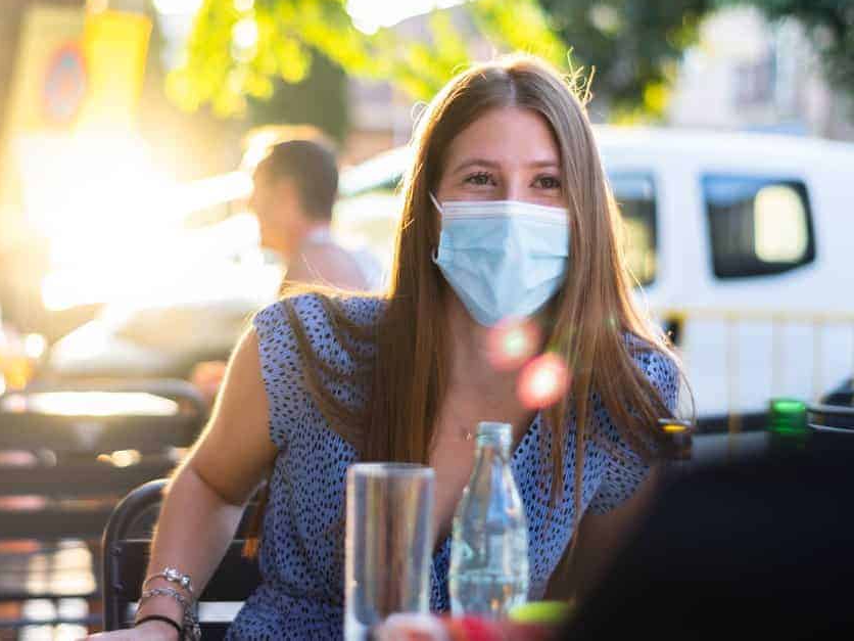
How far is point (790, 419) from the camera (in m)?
2.14
